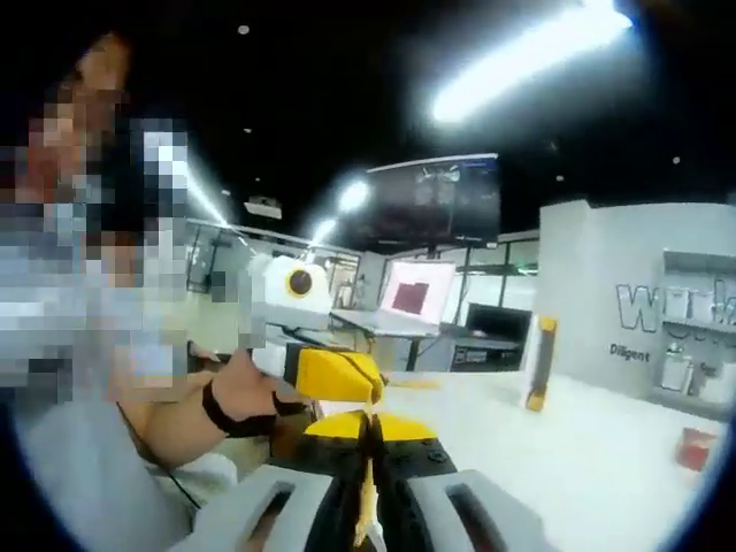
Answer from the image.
<question>Distance of the surface at <531, 225> from the lens in meters?</question>
<answer>roughly 3.11m</answer>
<question>Distance of the surface at <533, 474> from the lens in meters?</question>
<answer>roughly 0.22m</answer>
<question>Distance of the surface at <499, 133> from the lens in meters?</question>
<answer>roughly 1.71m</answer>
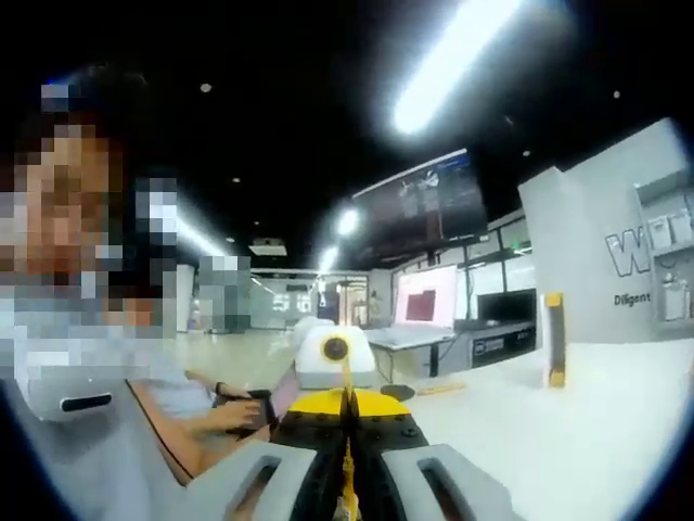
<question>Distance of the surface at <459, 253> from the lens in meters?</question>
<answer>roughly 4.68m</answer>
<question>Distance of the surface at <378, 174> from the lens in meters?</question>
<answer>roughly 2.68m</answer>
<question>Distance of the surface at <530, 295> from the lens in meters?</question>
<answer>roughly 2.39m</answer>
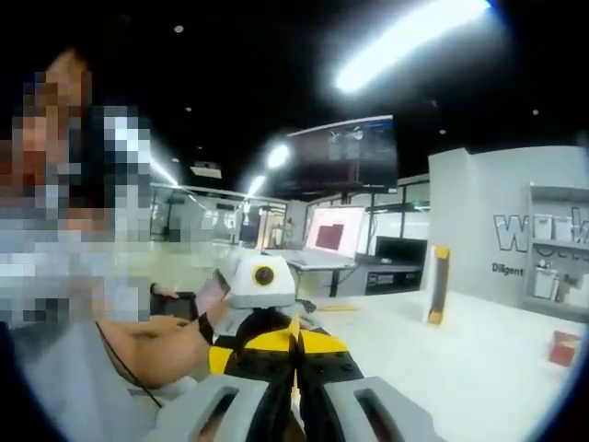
<question>Distance of the surface at <303, 110> from the lens in meters?</question>
<answer>roughly 2.23m</answer>
<question>Distance of the surface at <300, 261> from the lens in meters?</question>
<answer>roughly 0.68m</answer>
<question>Distance of the surface at <284, 130> from the lens in meters?</question>
<answer>roughly 2.80m</answer>
